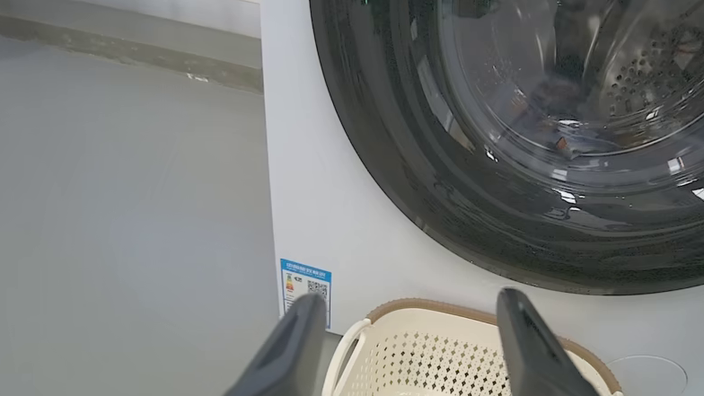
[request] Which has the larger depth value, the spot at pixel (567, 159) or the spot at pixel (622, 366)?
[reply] the spot at pixel (622, 366)
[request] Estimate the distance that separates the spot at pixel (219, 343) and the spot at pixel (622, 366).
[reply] 51.2 cm
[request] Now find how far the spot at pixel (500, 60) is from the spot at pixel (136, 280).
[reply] 60.1 cm
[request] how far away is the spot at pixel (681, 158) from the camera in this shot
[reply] 32.9 cm
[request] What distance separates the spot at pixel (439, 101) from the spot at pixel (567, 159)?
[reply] 12.6 cm
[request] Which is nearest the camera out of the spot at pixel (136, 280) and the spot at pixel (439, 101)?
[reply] the spot at pixel (439, 101)
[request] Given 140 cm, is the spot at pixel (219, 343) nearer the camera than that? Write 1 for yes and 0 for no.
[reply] 1
